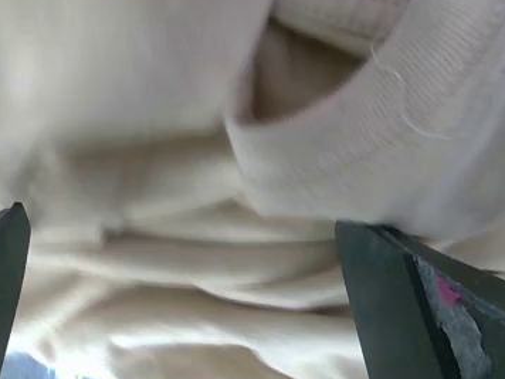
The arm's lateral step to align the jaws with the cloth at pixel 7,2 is 1.8 inches to the left.
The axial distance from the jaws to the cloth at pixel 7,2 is 1.7 inches.
